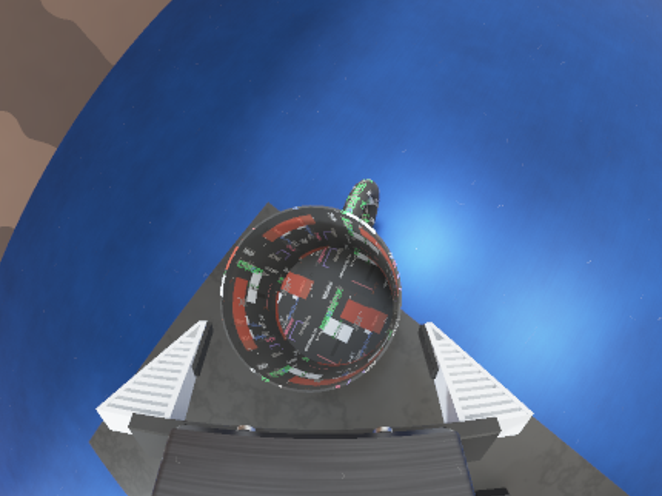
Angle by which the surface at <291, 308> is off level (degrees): 0 degrees
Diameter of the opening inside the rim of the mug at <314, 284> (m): 0.087 meters
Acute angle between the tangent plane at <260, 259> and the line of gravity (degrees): 4 degrees
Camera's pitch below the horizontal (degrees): 73 degrees
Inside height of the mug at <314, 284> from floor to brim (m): 0.067 meters
